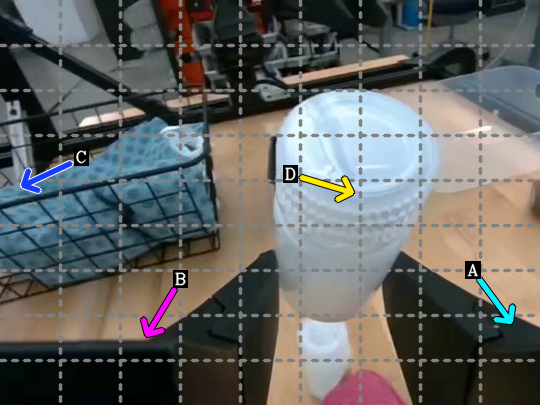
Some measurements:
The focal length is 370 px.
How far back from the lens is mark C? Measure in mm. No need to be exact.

421 millimetres

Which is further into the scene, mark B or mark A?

mark B

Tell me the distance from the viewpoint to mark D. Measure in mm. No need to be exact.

64 millimetres

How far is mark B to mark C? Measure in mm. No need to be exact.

237 millimetres

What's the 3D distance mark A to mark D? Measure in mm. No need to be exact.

36 millimetres

